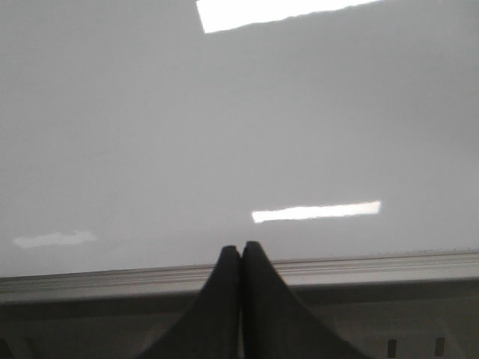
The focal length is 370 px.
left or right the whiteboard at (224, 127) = left
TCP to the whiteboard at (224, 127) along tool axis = 174 mm
